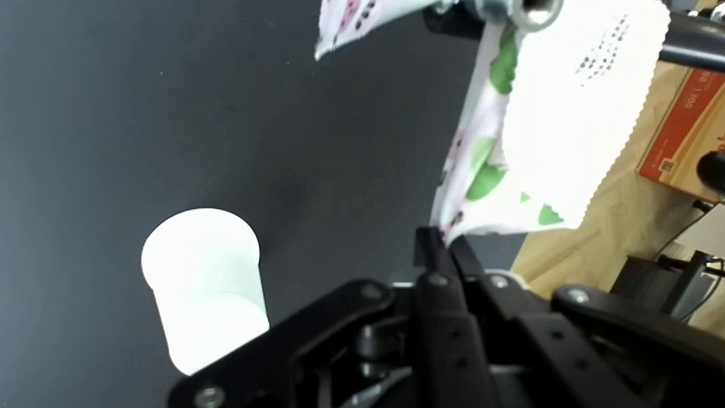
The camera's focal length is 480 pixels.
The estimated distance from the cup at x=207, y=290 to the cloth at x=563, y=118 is 237 mm.
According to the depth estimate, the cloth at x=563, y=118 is 141 mm from the camera.
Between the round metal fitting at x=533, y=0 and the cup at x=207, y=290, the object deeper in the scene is the cup.
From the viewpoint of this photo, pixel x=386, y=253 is 458 mm away.
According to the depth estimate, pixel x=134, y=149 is 338 mm from the camera.
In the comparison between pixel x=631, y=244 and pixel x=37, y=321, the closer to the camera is pixel x=37, y=321.
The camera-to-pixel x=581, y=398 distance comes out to 79 mm.
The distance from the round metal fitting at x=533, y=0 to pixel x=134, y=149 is 295 mm.
